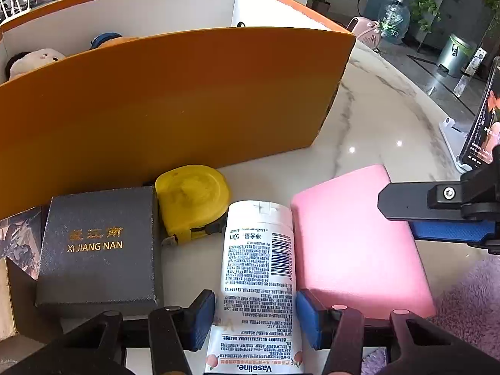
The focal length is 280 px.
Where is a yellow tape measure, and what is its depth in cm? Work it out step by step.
Location: (193, 199)
Edge pixels: (184, 165), (204, 236)
Apparent span = sqrt((204 - 184)**2 + (236 - 165)**2) = 74 px
Real span ~ 4.8 cm
Depth = focal length * real span / apparent span = 280 * 4.8 / 74 = 18.2 cm
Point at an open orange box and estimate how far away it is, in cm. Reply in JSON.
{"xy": [143, 120], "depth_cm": 14.3}
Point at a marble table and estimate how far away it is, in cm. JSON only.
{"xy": [382, 101], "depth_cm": 33.0}
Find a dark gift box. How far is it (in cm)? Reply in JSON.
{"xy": [100, 248], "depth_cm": 13.0}
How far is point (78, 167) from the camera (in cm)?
14.3
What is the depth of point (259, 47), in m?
0.14
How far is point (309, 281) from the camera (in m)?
0.16
